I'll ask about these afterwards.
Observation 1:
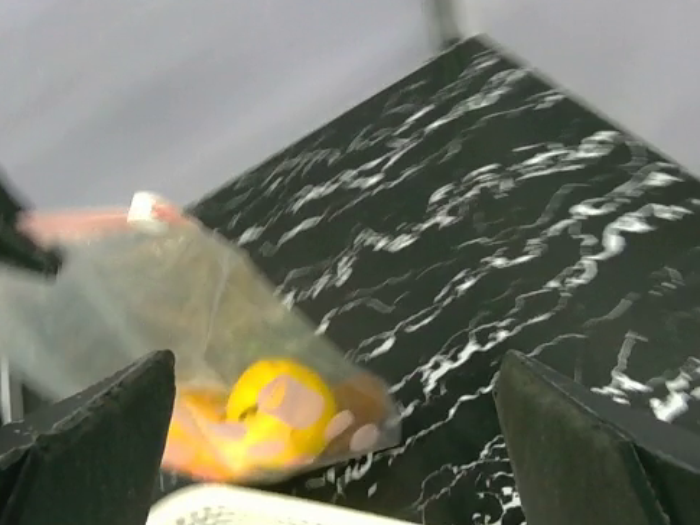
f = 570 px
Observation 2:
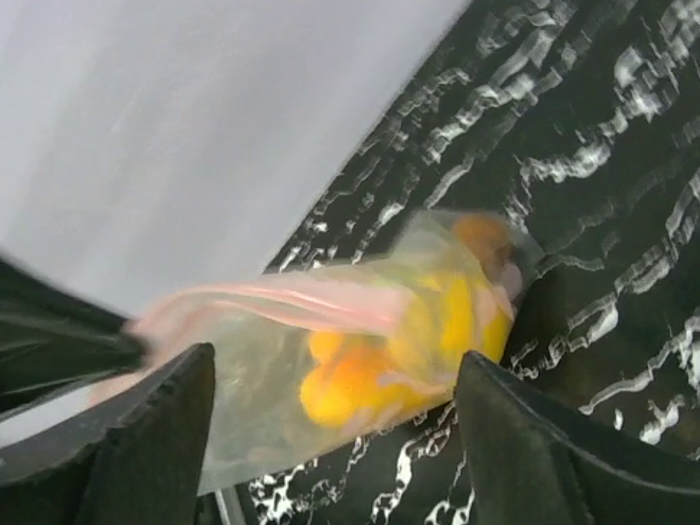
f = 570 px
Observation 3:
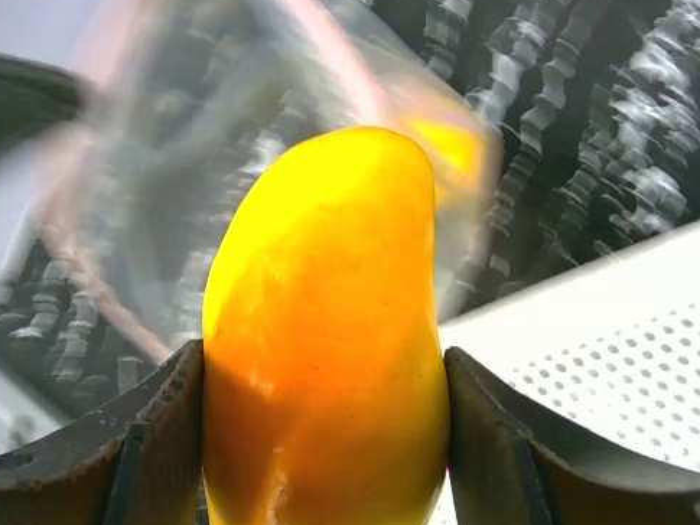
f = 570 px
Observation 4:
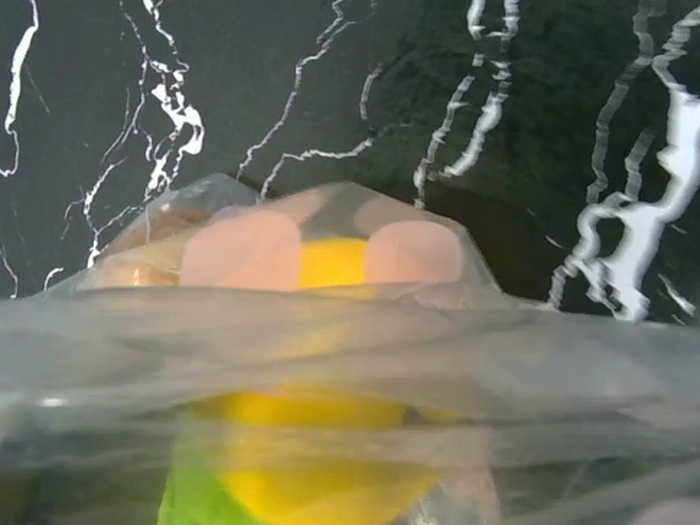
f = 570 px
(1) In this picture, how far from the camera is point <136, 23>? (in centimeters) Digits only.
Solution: 21.7
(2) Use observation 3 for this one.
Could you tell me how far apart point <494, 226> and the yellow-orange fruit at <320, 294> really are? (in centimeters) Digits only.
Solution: 32.8
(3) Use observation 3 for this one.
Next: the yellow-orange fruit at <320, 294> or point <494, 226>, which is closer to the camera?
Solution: yellow-orange fruit at <320, 294>
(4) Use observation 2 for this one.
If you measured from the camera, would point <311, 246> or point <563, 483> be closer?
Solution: point <563, 483>
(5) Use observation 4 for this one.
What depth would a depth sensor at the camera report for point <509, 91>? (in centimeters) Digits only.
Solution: 16.5
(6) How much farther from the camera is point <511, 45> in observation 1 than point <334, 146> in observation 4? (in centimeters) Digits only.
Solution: 54.1
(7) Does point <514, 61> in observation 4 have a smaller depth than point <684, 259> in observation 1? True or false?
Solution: True.
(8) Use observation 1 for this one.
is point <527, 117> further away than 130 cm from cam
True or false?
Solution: False.
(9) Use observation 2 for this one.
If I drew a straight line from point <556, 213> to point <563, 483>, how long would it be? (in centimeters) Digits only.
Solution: 38.0
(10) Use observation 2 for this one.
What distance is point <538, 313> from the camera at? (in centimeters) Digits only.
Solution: 40.9
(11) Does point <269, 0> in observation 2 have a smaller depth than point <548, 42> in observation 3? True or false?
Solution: False.
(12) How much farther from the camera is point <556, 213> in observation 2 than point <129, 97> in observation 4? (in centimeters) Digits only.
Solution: 20.6
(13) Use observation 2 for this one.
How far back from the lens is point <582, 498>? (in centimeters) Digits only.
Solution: 7.0
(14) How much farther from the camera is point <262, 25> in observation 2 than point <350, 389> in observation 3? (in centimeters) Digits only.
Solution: 46.8
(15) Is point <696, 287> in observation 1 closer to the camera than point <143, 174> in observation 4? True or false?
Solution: False.
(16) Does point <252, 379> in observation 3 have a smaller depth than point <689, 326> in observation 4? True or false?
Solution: True.
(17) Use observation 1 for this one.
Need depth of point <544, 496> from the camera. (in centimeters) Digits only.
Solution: 11.2
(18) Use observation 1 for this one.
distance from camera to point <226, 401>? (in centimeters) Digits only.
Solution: 37.0
